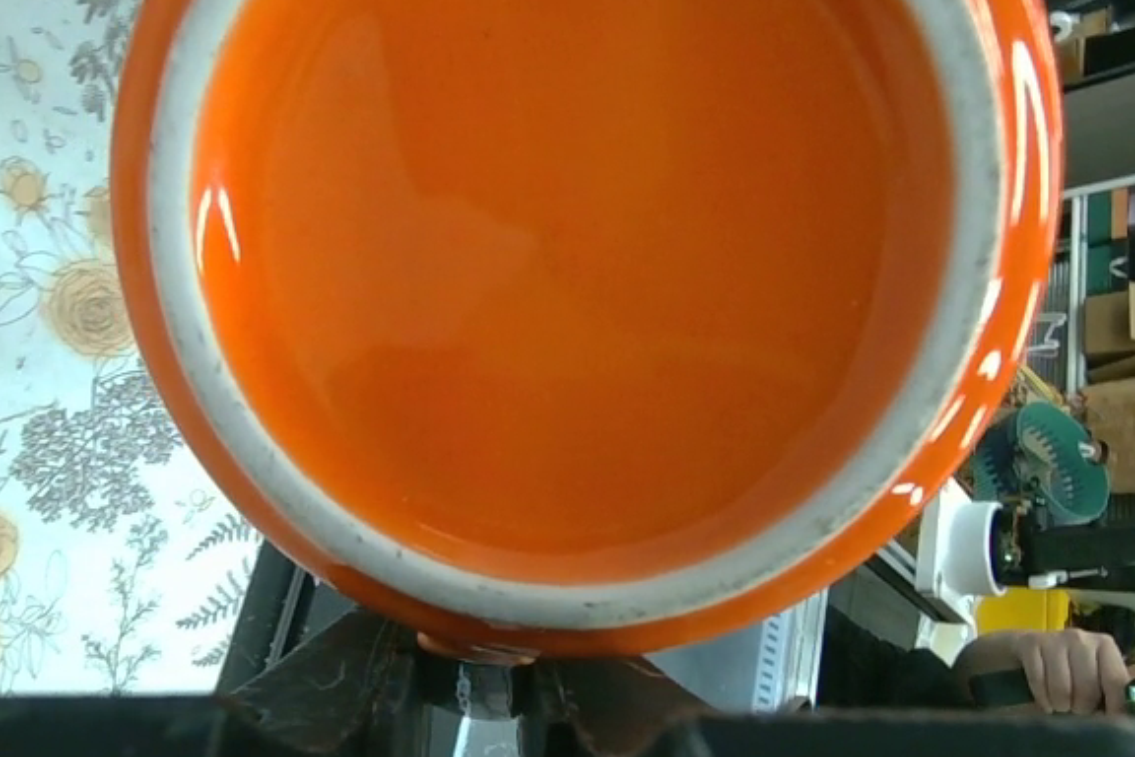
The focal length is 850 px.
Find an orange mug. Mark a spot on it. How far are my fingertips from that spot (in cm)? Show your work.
Where the fingertips would meet: pixel (472, 555), depth ≈ 14.9 cm
Orange mug: pixel (588, 231), depth ≈ 9.6 cm
Forward = object depth − fingertip depth = 9.6 − 14.9 = -5.3 cm
Right of the fingertips ≈ 1.4 cm
Down from the fingertips ≈ -4.3 cm
Total distance = √(forward² + right² + down²) = √((-5.3)² + 1.4² + (-4.3)²) = 7.0 cm
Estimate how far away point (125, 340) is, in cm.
36.1
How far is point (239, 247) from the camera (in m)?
0.095
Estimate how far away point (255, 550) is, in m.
0.401
